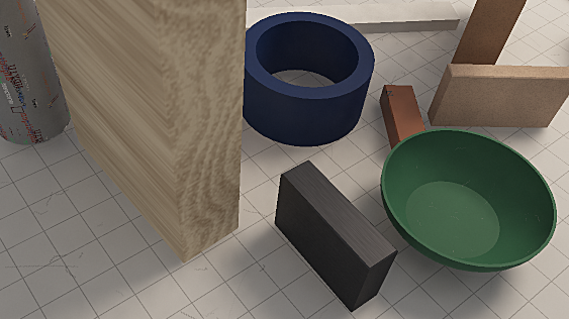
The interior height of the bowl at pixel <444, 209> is 29 millimeters.
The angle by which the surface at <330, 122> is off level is 90°.
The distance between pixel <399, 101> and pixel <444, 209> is 97 millimeters.
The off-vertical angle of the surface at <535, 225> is 35°.
